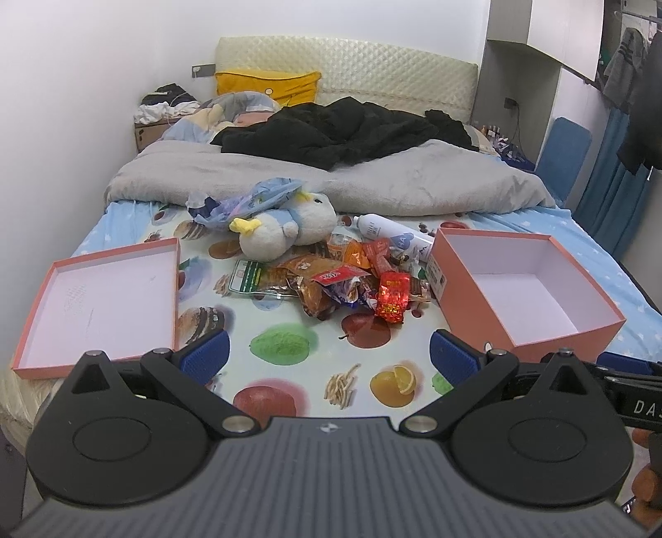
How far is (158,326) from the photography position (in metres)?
0.456

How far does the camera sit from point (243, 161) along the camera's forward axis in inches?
33.64

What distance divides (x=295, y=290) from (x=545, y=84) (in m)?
2.246

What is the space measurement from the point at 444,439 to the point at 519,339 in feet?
1.890

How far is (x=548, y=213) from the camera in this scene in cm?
98.5

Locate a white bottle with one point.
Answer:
(393, 236)

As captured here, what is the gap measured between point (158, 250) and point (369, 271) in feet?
1.494

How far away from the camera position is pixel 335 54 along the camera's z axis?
1694mm

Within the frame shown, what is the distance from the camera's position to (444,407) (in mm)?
65

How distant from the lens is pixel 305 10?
154.8cm

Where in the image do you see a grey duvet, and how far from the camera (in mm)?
[331,178], 808 mm

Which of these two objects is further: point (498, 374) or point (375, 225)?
point (375, 225)

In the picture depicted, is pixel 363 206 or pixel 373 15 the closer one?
pixel 363 206

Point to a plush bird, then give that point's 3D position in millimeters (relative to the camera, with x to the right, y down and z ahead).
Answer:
[286,227], at (-86, -62, 591)

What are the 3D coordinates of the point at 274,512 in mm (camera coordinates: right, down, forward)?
(-9, 40, 36)

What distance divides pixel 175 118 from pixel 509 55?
7.756 feet

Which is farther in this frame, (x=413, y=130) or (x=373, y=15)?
(x=373, y=15)

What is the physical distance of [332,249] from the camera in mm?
630

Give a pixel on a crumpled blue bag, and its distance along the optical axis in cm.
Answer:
(248, 198), 61.3 cm

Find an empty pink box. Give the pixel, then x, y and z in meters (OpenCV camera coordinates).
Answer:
[526,285], at (0.473, 0.063, 0.642)

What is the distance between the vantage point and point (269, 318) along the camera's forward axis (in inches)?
20.22

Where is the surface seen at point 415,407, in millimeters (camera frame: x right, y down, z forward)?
(119, 208, 392)
